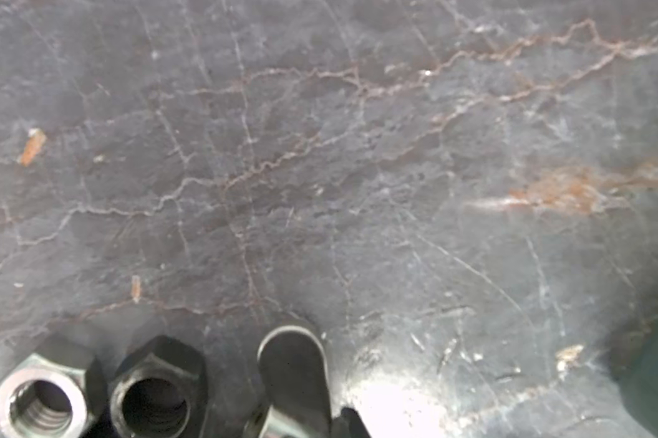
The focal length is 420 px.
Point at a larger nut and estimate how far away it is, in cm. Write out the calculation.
Pixel: (52, 400)
Endpoints: (19, 365), (85, 431)
Size in the image = √((85 - 19)² + (431 - 365)²) = 93 px
Actual size ≈ 2.1 cm
Depth = focal length × actual size / size in the image = 420 × 2.1 / 93 = 9.5 cm
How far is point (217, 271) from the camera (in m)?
0.101
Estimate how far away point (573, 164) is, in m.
0.100
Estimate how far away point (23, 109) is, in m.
0.095
